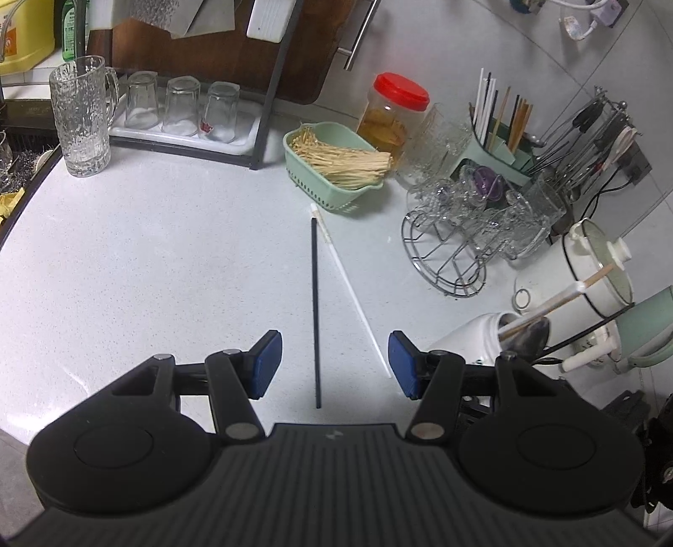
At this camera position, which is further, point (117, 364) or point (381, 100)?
point (381, 100)

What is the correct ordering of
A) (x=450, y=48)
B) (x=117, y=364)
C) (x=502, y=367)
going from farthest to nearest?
(x=450, y=48), (x=117, y=364), (x=502, y=367)

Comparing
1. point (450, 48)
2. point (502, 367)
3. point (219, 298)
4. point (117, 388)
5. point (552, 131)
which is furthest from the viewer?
point (552, 131)

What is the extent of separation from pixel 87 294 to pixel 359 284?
32.4 centimetres

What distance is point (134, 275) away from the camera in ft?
0.960

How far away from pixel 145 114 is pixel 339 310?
0.416 m

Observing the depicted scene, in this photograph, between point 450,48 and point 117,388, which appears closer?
point 117,388

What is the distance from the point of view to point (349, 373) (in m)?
0.325

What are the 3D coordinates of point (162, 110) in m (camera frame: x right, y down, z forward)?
(-0.269, -0.241, 0.396)

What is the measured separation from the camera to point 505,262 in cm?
54.9

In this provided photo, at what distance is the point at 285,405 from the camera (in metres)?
0.282

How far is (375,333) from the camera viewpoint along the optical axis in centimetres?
36.3

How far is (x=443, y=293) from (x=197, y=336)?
33.3 centimetres

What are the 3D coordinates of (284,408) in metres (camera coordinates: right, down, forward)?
(-0.048, 0.139, 0.280)

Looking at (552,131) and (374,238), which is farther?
(552,131)

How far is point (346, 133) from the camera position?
1.560 ft

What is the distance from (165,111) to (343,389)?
457 millimetres

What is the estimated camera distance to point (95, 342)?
9.42 inches

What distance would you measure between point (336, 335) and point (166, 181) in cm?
30.1

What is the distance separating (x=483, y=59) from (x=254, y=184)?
44.5 cm

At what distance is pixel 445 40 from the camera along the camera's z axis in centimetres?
40.1

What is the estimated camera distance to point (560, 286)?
40.0 cm

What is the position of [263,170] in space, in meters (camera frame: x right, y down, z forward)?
(-0.105, -0.140, 0.446)
